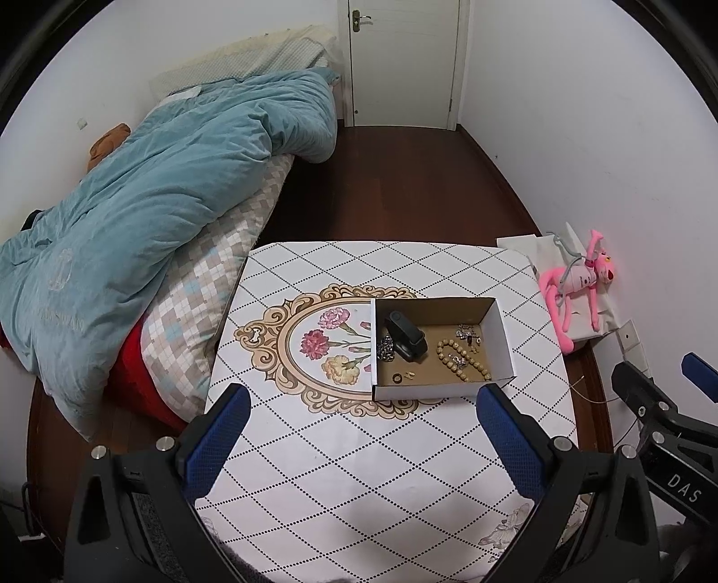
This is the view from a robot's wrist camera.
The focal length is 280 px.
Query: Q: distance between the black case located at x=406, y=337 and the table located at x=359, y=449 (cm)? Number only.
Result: 16.2
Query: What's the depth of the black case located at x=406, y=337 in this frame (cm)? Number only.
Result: 36.0
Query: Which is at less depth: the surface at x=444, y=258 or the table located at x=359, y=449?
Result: table located at x=359, y=449
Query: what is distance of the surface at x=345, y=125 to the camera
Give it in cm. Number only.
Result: 194.2
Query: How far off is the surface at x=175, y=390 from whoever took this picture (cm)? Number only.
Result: 36.9
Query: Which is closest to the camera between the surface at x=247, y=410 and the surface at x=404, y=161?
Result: surface at x=247, y=410
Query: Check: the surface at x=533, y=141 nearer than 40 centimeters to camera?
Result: no
